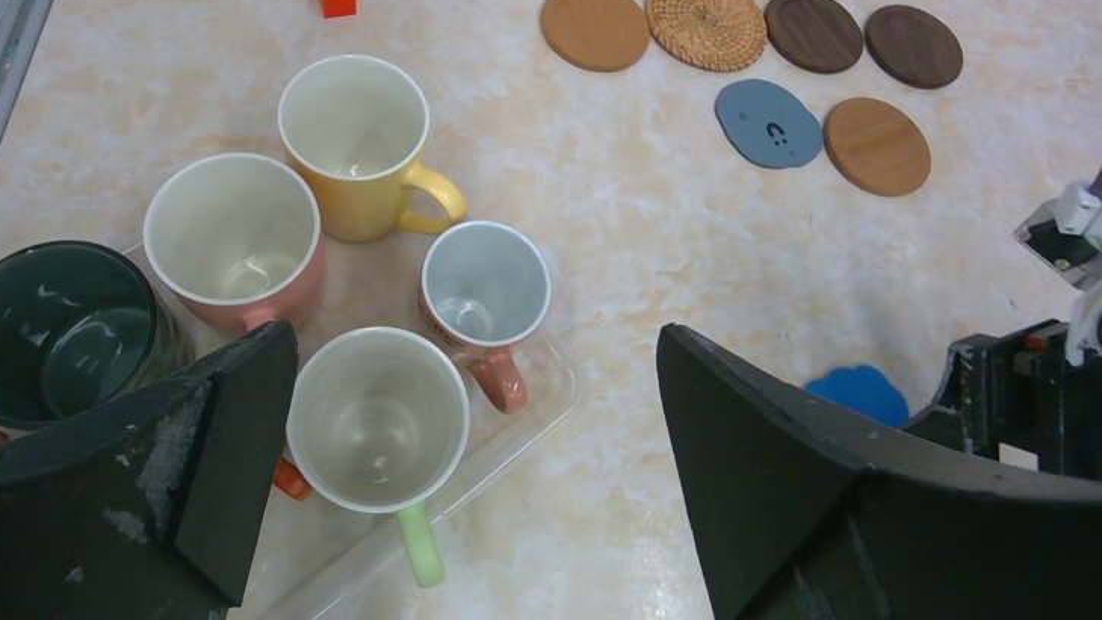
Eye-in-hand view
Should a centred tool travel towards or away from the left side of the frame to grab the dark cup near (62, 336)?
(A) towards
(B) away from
(A)

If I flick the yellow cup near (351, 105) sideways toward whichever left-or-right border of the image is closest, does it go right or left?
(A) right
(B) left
(B)

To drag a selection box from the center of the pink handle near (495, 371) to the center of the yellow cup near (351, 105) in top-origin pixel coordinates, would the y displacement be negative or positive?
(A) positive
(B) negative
(B)

